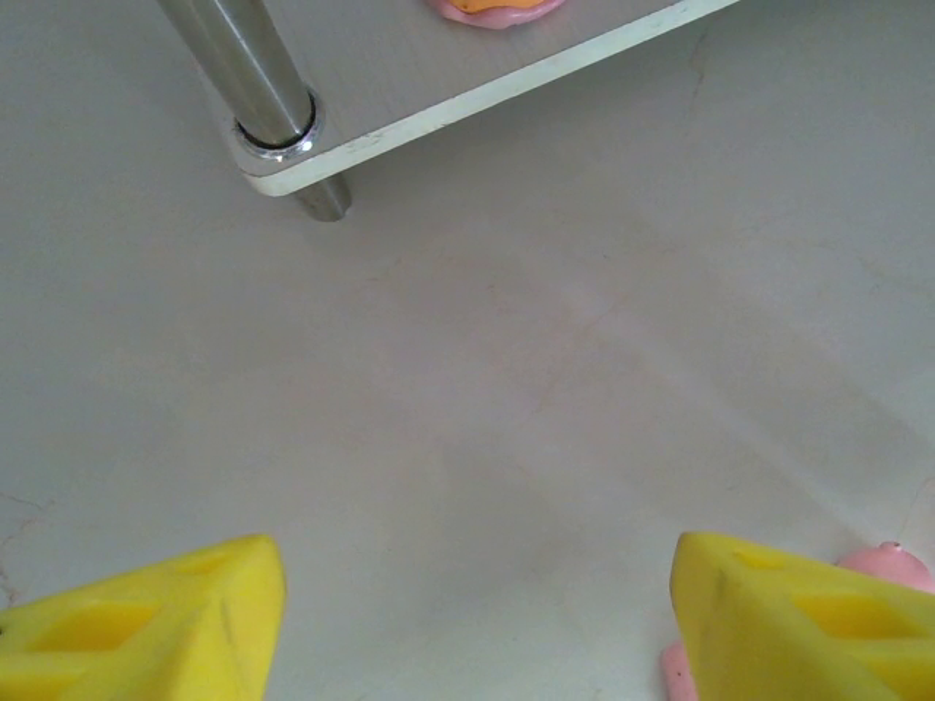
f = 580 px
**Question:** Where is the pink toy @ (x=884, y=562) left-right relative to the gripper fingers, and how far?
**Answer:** 6.3 inches right.

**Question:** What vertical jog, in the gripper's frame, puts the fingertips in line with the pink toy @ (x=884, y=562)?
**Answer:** 3.9 inches down.

